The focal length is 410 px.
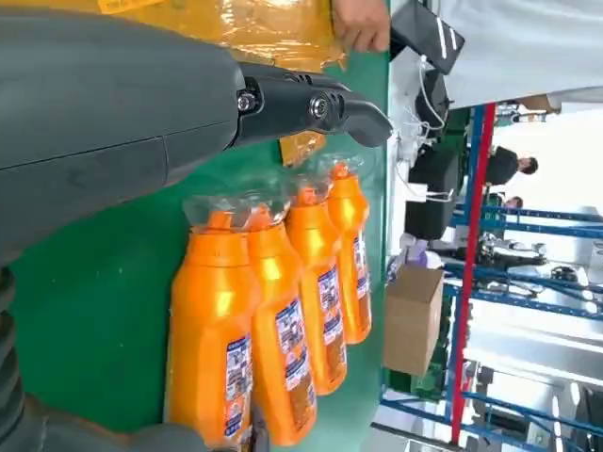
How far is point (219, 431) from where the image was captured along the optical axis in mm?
307

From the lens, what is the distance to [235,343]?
31.4 cm

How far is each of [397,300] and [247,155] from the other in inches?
24.93

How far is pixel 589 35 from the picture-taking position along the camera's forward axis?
0.985m

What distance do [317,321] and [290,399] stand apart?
99 millimetres

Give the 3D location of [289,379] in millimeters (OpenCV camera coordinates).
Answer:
(-12, 157, 408)

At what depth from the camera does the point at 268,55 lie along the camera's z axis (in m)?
0.418

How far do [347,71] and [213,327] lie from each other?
18.29 inches

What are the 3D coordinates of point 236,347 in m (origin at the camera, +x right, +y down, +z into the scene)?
(-0.052, 0.096, 0.315)

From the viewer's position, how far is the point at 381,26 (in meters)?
0.558

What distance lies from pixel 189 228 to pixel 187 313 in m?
0.077

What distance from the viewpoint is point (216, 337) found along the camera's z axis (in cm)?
30.3

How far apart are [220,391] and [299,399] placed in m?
0.143

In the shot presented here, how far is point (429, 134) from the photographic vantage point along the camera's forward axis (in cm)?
109.7

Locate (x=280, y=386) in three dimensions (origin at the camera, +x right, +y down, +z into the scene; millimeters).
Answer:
(-22, 161, 402)

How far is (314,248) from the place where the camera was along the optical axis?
0.458 m

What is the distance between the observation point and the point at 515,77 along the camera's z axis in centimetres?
105.1
